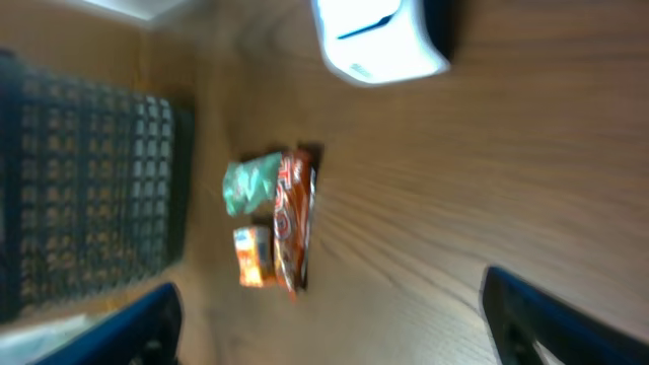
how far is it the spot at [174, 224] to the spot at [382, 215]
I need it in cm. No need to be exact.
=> Approximately 46 cm.
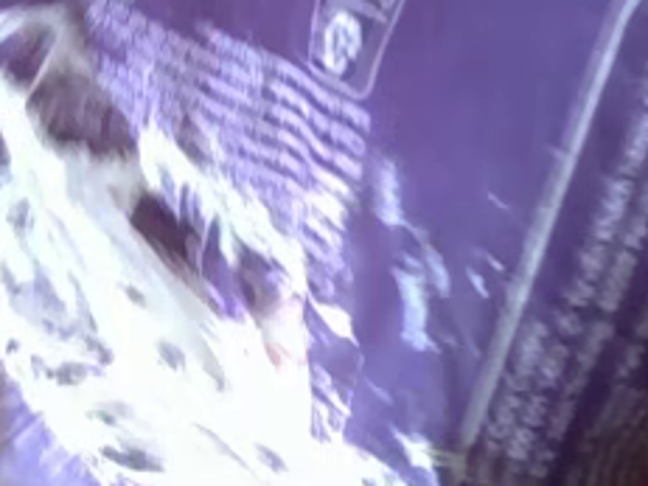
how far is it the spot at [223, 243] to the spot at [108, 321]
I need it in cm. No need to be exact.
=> Approximately 3 cm.
